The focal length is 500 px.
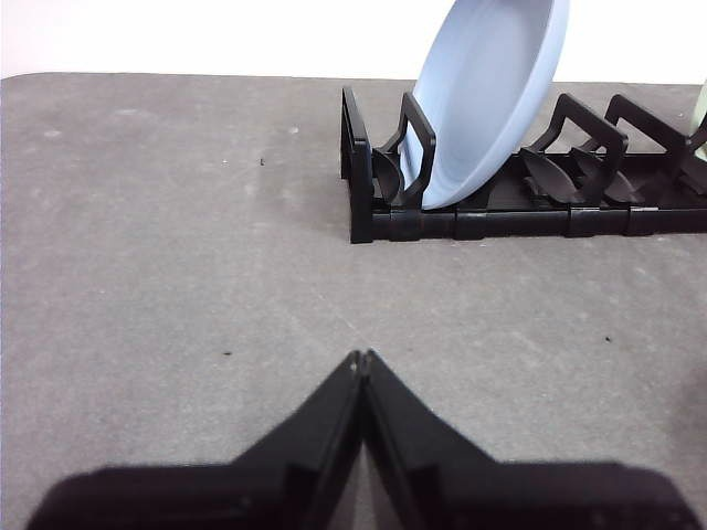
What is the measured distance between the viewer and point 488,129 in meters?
0.341

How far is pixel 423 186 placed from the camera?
0.355 metres

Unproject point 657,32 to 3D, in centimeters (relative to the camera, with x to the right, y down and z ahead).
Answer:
(39.8, -31.4, 67.5)

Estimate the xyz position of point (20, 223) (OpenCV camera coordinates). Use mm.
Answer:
(-241, -30, 356)

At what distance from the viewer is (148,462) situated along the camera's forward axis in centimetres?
21.7

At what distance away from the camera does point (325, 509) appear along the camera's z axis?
7.8cm

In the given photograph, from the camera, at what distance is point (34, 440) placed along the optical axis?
0.222 m

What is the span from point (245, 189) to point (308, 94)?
24.8cm

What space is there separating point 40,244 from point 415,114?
276mm

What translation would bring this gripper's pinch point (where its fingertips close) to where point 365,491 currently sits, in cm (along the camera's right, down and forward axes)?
(0.0, 6.6, 9.0)

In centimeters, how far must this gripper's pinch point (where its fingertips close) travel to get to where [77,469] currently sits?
16.0

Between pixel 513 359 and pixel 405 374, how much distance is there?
62 mm

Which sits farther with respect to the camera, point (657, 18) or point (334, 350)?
point (657, 18)

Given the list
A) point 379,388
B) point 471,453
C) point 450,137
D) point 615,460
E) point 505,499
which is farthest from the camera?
point 450,137

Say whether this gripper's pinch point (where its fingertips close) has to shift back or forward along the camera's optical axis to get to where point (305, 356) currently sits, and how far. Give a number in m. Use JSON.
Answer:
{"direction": "forward", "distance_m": 0.147}

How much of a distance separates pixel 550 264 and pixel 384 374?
0.269 meters

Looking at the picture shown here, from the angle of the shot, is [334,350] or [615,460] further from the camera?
[334,350]

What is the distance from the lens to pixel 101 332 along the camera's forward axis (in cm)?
27.6

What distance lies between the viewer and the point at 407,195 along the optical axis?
14.22 inches

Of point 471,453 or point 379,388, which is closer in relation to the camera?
point 471,453

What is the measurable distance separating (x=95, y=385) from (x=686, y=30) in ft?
2.645

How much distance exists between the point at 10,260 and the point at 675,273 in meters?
0.443

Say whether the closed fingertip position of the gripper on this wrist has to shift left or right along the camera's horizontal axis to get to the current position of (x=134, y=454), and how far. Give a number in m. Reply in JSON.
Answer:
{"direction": "left", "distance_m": 0.100}

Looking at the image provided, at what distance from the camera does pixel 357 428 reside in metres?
0.109

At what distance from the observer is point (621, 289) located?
0.331m

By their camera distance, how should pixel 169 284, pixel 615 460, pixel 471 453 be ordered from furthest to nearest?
pixel 169 284, pixel 615 460, pixel 471 453

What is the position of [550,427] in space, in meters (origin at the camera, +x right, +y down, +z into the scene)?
(0.090, 0.078, 0.241)
